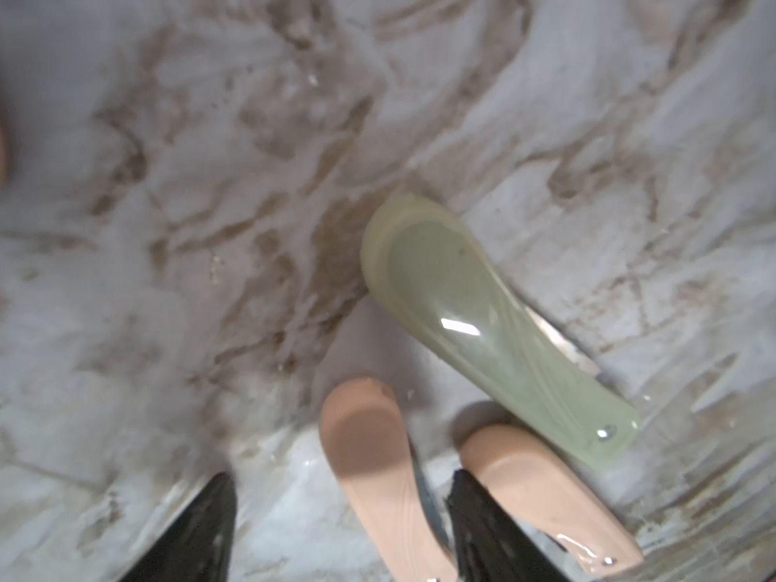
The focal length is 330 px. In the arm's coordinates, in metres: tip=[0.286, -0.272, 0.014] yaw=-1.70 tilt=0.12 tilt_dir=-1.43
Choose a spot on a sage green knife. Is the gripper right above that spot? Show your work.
Sage green knife: at (466, 322)
Spot straight below the gripper: (343, 487)
Offset right in the image ~ 0.026 m
Offset up in the image ~ 0.053 m
Image right, in the arm's axes = (cos(yaw), sin(yaw)) = (cos(-1.70), sin(-1.70)) = (-0.129, -0.992)
Image up, in the arm's axes = (-sin(yaw), cos(yaw)) = (0.992, -0.129)
Move = offset right * image right + offset up * image up = 0.026 * (-0.129, -0.992) + 0.053 * (0.992, -0.129) = (0.049, -0.033) m
New position = tip + move = (0.286, -0.272) + (0.049, -0.033) = (0.335, -0.305) m
Distance to move = sqrt(0.049**2 + (-0.033)**2) = 0.059 m
Lined up (within 0.02 m)? 0.059 >= 0.02, so no
